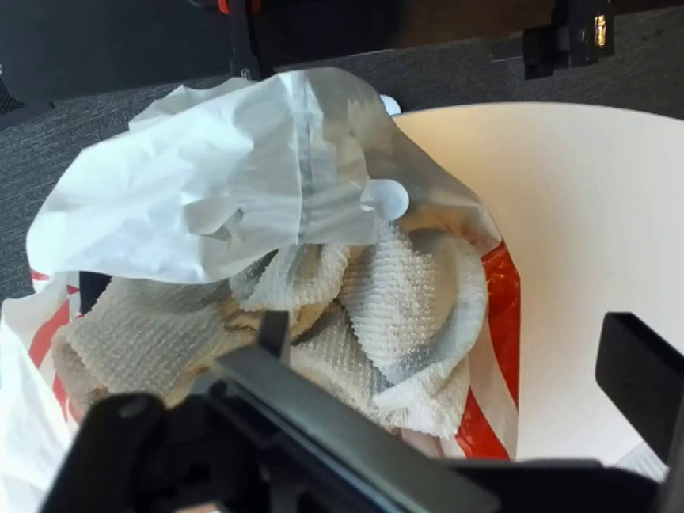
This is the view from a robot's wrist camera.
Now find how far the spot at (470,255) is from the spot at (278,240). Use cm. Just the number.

14.6

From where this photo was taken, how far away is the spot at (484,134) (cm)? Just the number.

42.7

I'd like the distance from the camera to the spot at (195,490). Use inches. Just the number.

4.4

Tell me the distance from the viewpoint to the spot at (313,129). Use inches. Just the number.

9.0

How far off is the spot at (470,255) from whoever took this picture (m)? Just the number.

0.345

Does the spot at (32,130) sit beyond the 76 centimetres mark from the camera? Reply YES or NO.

YES.

